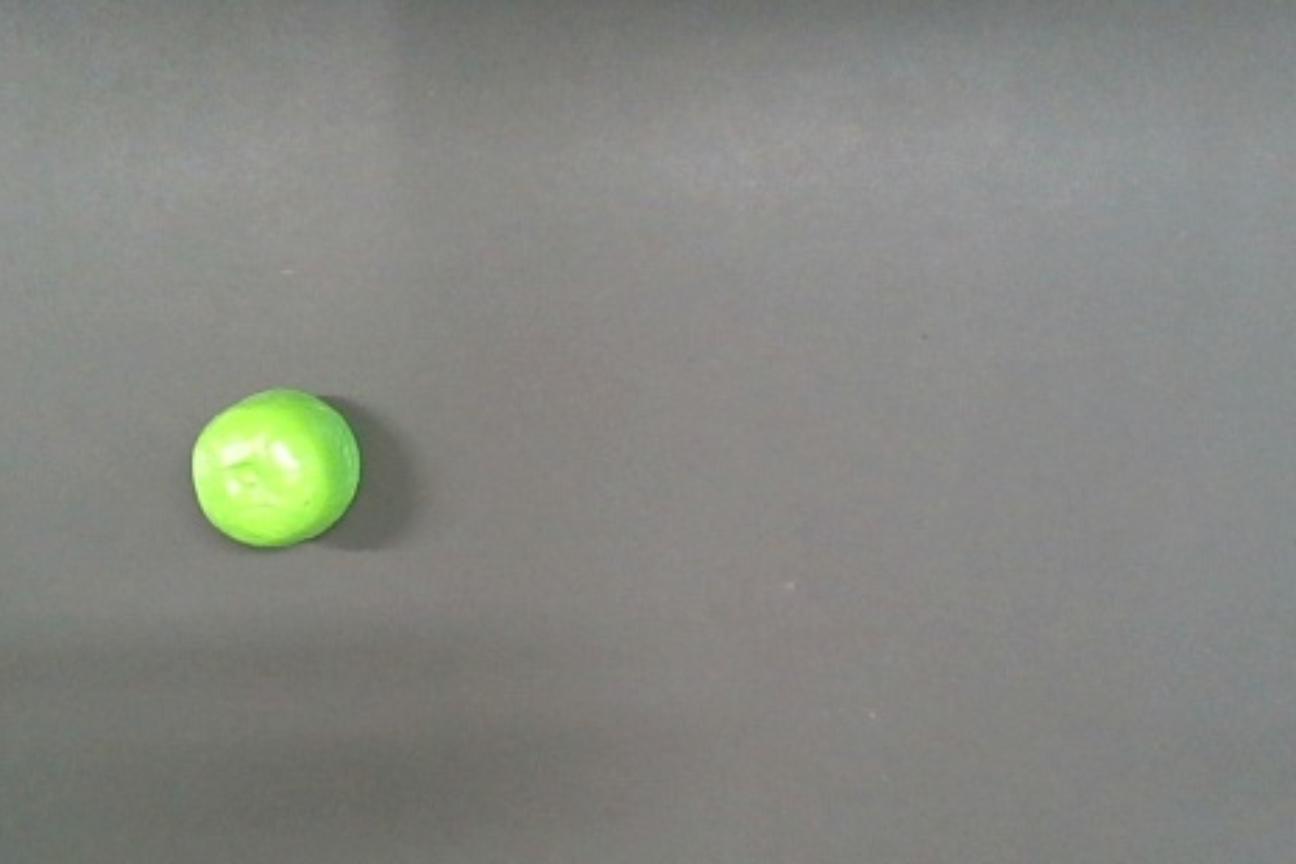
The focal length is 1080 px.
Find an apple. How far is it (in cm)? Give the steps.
Location: (280, 469)
Edges: (195, 496), (359, 441)
Size in pixels = √((359 − 195)² + (496 − 441)²) = 173 px
Physical size ≈ 8.3 cm
Distance from the camera = focal length × physical size ÷ size in pixels = 1080 × 8.3 ÷ 173 = 51.8 cm
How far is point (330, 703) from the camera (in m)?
0.597
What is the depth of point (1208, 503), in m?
0.555
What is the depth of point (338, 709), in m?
0.597
